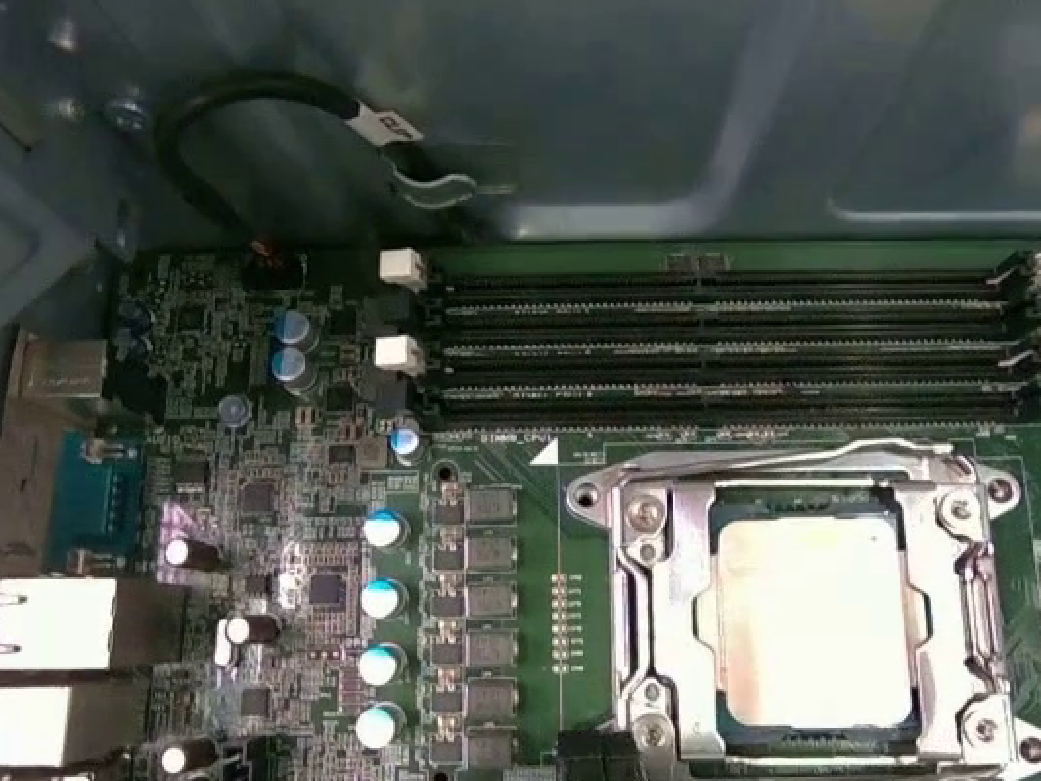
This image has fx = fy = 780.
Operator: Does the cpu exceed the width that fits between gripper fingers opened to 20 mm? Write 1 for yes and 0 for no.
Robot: 1
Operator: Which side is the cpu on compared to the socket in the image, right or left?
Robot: left
